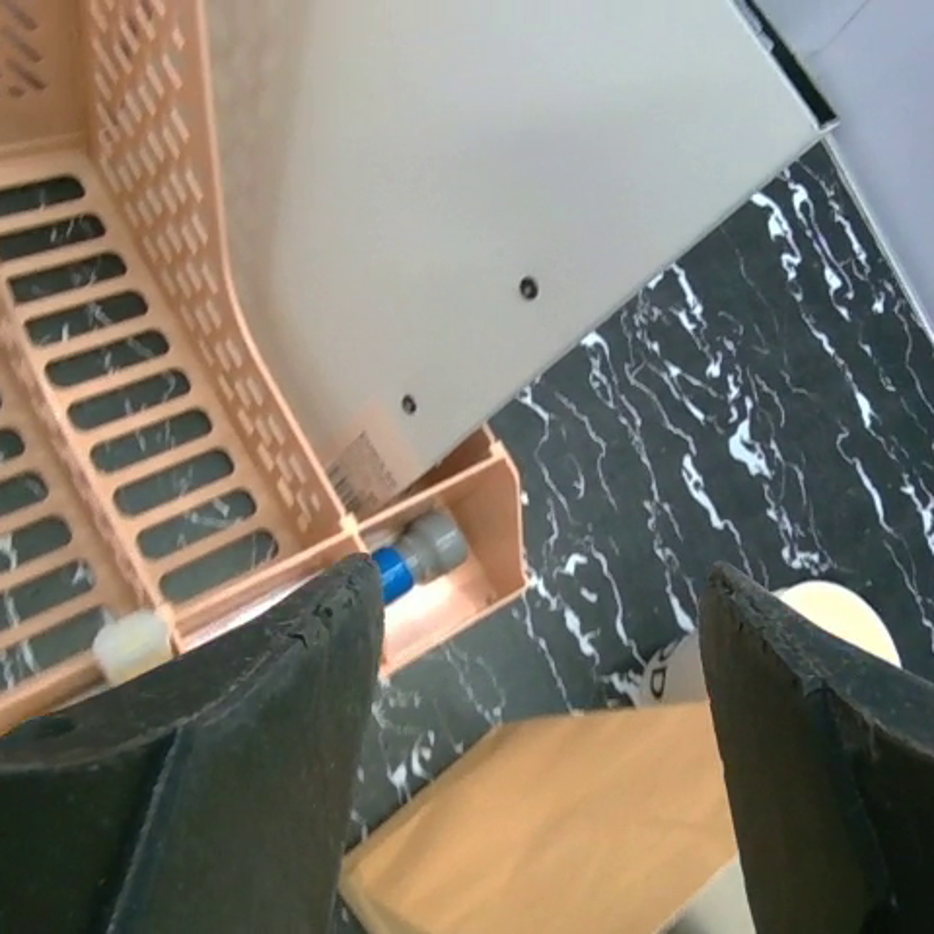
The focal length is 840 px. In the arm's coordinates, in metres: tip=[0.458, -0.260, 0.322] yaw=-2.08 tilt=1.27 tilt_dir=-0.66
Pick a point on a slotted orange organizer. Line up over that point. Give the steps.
Slotted orange organizer: at (160, 253)
Spot straight below the gripper: (276, 708)
Offset right in the picture ~ -0.086 m
Offset up in the picture ~ 0.210 m
Picture right, in the arm's axes = (cos(yaw), sin(yaw)) = (cos(-2.08), sin(-2.08)) = (-0.487, -0.873)
Picture up, in the arm's axes = (-sin(yaw), cos(yaw)) = (0.873, -0.487)
Move = offset right * picture right + offset up * picture up = -0.086 * (-0.487, -0.873) + 0.210 * (0.873, -0.487) = (0.225, -0.027) m
New position = tip + move = (0.458, -0.260) + (0.225, -0.027) = (0.683, -0.287) m
Length of the move = sqrt(0.225**2 + (-0.027)**2) = 0.227 m
Lined up already (within 0.02 m)? 0.227 >= 0.02, so no
